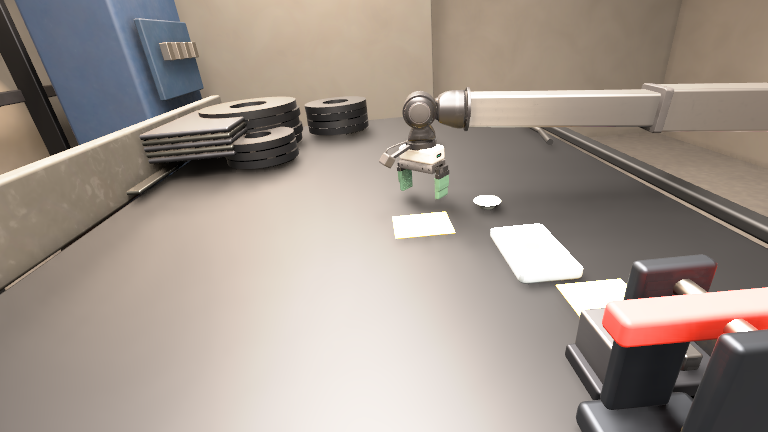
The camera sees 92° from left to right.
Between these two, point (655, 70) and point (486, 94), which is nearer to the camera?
point (486, 94)

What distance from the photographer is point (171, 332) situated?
54.7 cm

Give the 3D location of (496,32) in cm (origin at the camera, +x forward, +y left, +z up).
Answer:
(347.8, -104.8, 170.9)

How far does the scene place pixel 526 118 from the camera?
0.772 metres

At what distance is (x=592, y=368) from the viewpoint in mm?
405

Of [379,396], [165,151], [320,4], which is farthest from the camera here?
[320,4]

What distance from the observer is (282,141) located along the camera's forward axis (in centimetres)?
120.2

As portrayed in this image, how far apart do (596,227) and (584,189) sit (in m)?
0.194

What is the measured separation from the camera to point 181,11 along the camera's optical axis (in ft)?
9.249

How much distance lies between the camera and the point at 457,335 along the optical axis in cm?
49.4

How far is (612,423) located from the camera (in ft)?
1.114

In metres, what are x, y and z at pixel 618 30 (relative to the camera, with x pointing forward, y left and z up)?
(3.517, -2.209, 1.747)

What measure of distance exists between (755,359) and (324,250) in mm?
608

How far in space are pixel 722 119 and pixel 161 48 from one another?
8.680 feet

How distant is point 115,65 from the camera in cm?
209.9

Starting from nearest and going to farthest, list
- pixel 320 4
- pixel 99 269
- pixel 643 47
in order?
pixel 99 269 → pixel 320 4 → pixel 643 47

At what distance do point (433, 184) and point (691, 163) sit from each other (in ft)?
10.371

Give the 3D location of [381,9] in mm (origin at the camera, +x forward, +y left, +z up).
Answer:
(2873, 19, 1588)

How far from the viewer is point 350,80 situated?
308.4cm

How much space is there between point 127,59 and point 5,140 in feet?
4.865

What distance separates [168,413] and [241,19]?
310.4cm

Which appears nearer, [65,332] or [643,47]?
[65,332]

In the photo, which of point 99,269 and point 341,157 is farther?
point 341,157
